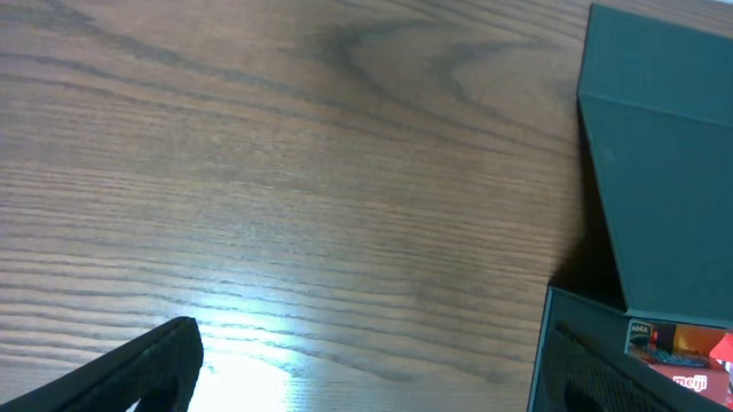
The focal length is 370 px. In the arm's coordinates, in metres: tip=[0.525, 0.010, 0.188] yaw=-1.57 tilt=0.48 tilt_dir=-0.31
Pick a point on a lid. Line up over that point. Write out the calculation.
Lid: pixel (655, 89)
Going straight down, the gripper lands at: (327, 250)
Gap right in the image ≈ 0.284 m
Gap up in the image ≈ 0.140 m
Image right, in the arm's axes = (cos(yaw), sin(yaw)) = (cos(-1.57), sin(-1.57)) = (0.001, -1.000)
Image up, in the arm's axes = (-sin(yaw), cos(yaw)) = (1.000, 0.001)
Move = gap right · image right + gap up · image up = 0.284 · (0.001, -1.000) + 0.140 · (1.000, 0.001) = (0.140, -0.284) m
Target = tip + move = (0.525, 0.010) + (0.140, -0.284) = (0.665, -0.274) m
Distance to move = √(0.140² + (-0.284)²) = 0.317 m
Lined up already (within 0.02 m)? 0.317 ≥ 0.02, so no
